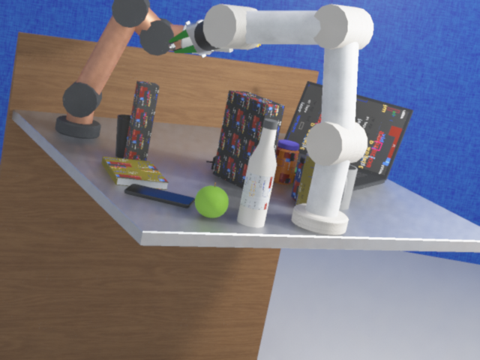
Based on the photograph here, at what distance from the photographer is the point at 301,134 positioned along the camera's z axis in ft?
9.458

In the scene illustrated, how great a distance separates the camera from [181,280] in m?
3.162

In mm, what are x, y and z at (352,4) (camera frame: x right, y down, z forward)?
(564, -884, 4792)

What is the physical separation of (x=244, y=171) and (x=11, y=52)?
9.087 feet

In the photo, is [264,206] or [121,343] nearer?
[264,206]

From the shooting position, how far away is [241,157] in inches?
92.71

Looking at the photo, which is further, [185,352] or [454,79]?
[454,79]

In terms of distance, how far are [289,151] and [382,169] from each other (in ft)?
1.331

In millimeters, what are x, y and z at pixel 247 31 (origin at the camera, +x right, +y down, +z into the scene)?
(16, -326, 2089)

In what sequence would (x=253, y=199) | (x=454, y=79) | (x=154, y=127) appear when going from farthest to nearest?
(x=454, y=79), (x=154, y=127), (x=253, y=199)

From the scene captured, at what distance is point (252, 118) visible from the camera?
2.324 m

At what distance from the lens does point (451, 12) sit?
189.83 inches

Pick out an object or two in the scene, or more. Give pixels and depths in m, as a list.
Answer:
- phone (160, 195): 2.124 m
- box (141, 121): 2.338 m

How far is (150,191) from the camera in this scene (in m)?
2.138

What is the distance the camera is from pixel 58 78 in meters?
2.759

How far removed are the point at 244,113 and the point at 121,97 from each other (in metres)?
0.645

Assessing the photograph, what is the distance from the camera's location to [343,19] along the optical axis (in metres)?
2.017

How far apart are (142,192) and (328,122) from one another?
43.9 cm
